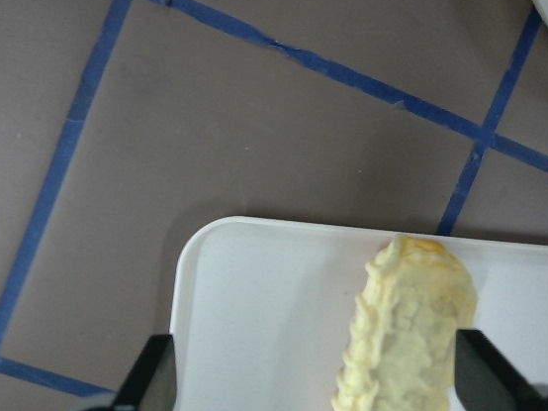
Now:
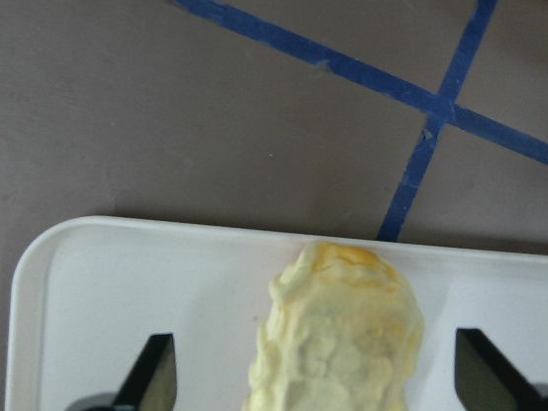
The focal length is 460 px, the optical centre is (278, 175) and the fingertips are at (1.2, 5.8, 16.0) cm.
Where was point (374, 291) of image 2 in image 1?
[444, 270]
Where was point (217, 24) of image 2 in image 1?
[323, 75]
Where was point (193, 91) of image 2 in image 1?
[305, 124]
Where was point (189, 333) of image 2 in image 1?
[297, 303]
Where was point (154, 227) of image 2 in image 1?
[277, 224]
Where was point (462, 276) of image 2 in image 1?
[499, 262]
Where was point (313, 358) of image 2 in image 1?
[401, 317]
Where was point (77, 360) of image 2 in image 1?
[214, 325]
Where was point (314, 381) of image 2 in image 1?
[401, 333]
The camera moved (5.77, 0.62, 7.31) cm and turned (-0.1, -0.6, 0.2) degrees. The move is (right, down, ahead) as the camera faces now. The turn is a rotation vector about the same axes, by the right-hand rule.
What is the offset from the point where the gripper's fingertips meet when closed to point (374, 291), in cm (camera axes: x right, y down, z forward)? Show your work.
Same point in image 1: (444, 270)
Lens distortion: small
With the camera's turn undone = (444, 270) rotated by (0.1, 0.6, -0.2) degrees = (450, 269)
Disparity in x = 450 - 374 = 76 px
Pixels from centre = 450 - 278 = 172 px
Depth = (focal length * move right - pixels from centre * move ahead) / disparity = (460 * 5.77 - 172 * 7.31) / 76 = (2654.2 - 1257.32) / 76 = 1396.88 / 76 = 18.4 cm
Right of the camera = (x - centre x) * depth / focal length = (374 - 278) * 18.4 / 460 = 3.8 cm
Down from the camera = (y - centre y) * depth / focal length = (291 - 175) * 18.4 / 460 = 4.6 cm
Offset = (right, down, depth) - fingertips = (3.8, 4.6, 18.4) - (1.2, 5.8, 16.0) = (2.6, -1.2, 2.4) cm
Is that point where the fingertips would close? no
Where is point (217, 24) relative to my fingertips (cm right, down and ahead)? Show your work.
Same point in image 1: (323, 75)
Lens distortion: small
With the camera's turn undone = (323, 75) rotated by (0.1, 0.6, -0.2) degrees = (328, 74)
Disparity in x = 328 - 217 = 111 px
Pixels from centre = 328 - 278 = 50 px
Depth = (focal length * move right - pixels from centre * move ahead) / disparity = (460 * 5.77 - 50 * 7.31) / 111 = (2654.2 - 365.5) / 111 = 2288.7 / 111 = 20.6 cm
Right of the camera = (x - centre x) * depth / focal length = (217 - 278) * 20.6 / 460 = -2.7 cm
Down from the camera = (y - centre y) * depth / focal length = (24 - 175) * 20.6 / 460 = -6.8 cm
Offset = (right, down, depth) - fingertips = (-2.7, -6.8, 20.6) - (1.2, 5.8, 16.0) = (-3.9, -12.6, 4.6) cm
Is that point where the fingertips would close? no
